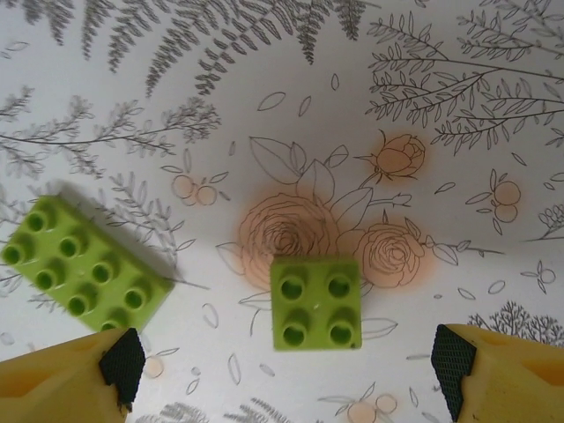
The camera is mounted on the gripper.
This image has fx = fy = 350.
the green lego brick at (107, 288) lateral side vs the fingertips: left
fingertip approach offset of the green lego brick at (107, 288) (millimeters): 40
